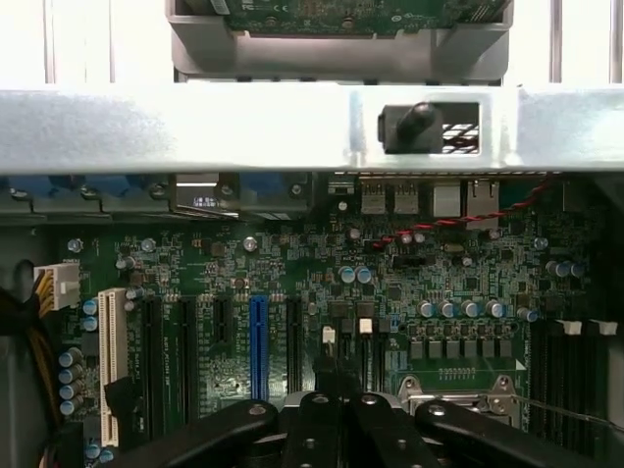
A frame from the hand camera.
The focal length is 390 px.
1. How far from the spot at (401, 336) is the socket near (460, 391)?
4.8 centimetres
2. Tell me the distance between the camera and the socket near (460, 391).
22.5 centimetres
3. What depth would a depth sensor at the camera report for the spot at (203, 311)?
22.2 centimetres
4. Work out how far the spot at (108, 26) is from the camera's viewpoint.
23.5 centimetres
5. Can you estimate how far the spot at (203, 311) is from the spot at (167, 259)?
3.6 centimetres
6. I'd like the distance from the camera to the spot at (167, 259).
22.1 centimetres
